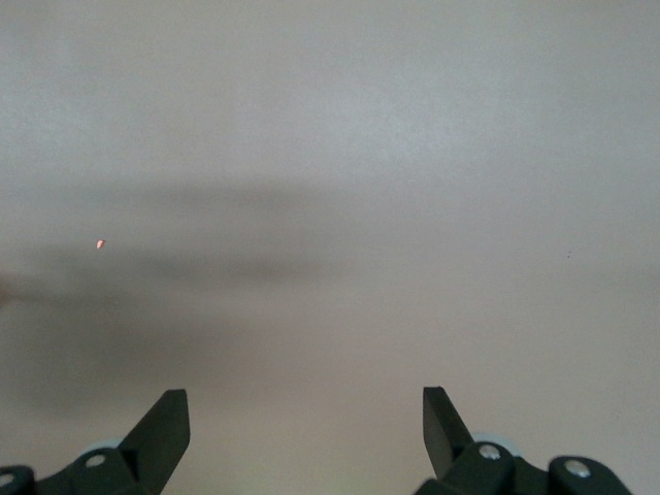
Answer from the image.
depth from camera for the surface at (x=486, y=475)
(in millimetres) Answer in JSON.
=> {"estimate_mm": 95}
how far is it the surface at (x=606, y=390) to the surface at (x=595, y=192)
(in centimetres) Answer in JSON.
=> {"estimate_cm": 30.4}
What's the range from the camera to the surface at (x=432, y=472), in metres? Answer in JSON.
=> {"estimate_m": 0.630}
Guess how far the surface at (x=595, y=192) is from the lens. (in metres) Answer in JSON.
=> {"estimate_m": 0.535}
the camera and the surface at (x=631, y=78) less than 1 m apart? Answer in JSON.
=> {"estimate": true}
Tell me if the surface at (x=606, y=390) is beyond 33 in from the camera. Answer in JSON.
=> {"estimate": false}
